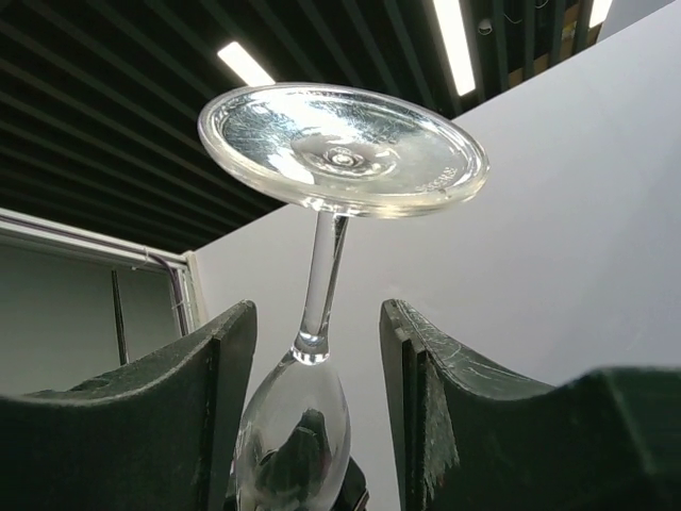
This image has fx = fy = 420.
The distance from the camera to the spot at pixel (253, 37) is 1.795 m.
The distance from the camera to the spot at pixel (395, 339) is 0.117 m.
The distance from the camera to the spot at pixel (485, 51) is 2.255 m.
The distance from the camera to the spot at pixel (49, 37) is 1.512 m.
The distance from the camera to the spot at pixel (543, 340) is 0.545 m.
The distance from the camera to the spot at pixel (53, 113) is 1.808 m.
